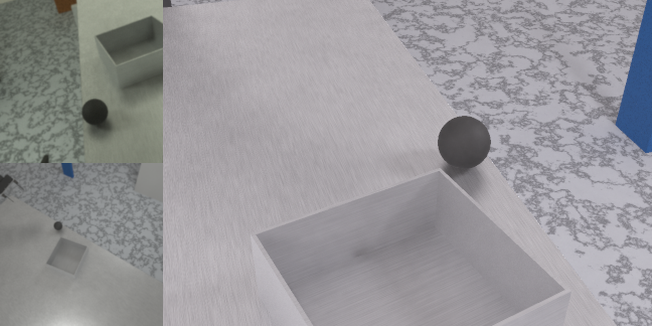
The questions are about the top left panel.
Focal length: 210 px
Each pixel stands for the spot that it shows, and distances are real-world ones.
distance between the spot at (x=145, y=107) and the spot at (x=0, y=135)	1604mm
the bin at (x=138, y=45) distance from viewpoint	642mm
the ball at (x=95, y=112) depth estimate	413mm
the spot at (x=0, y=135) to the spot at (x=145, y=107) depth separation	1319mm
farther item, the spot at (x=137, y=93) vs the spot at (x=159, y=137)	the spot at (x=137, y=93)
point-to-point distance the spot at (x=159, y=137)–the ball at (x=95, y=112)	135mm
3D distance between the bin at (x=138, y=45) and the spot at (x=137, y=93)	208mm
